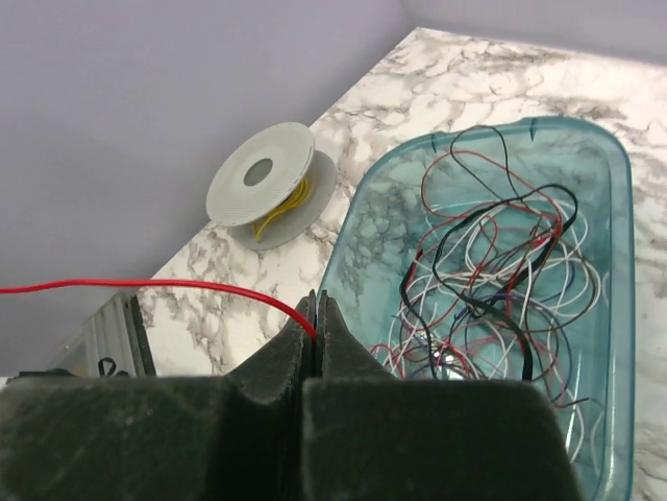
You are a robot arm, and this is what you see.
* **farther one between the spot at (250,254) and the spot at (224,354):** spot at (250,254)
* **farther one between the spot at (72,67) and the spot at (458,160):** spot at (72,67)
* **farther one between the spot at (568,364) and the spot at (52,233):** spot at (52,233)
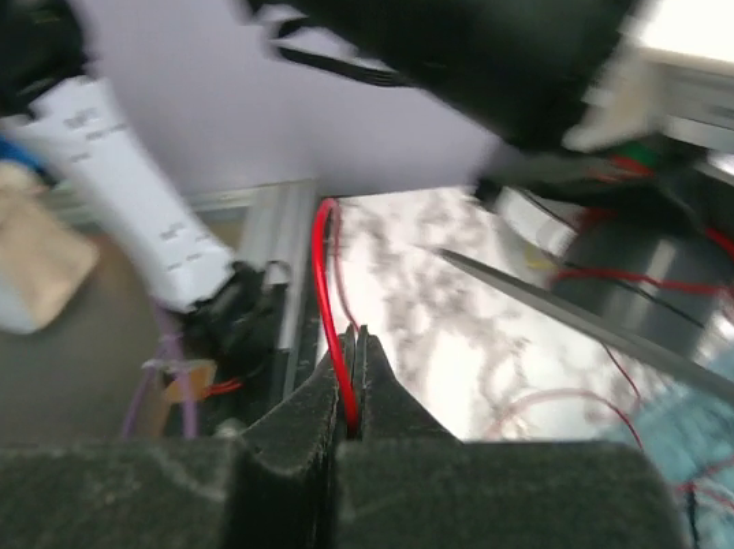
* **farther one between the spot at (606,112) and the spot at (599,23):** spot at (599,23)
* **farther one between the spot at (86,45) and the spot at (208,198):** spot at (208,198)
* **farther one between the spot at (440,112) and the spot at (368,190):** spot at (368,190)
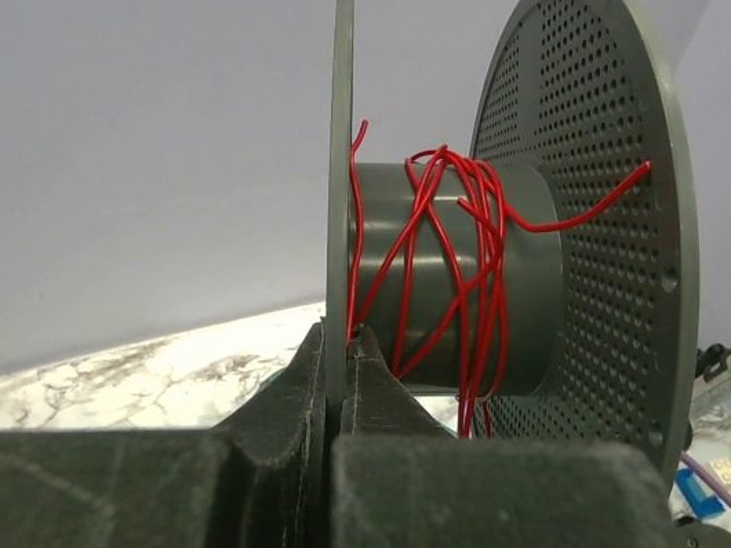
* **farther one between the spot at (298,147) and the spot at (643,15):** spot at (298,147)
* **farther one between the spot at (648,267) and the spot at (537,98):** spot at (537,98)
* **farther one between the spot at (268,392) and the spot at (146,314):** spot at (146,314)
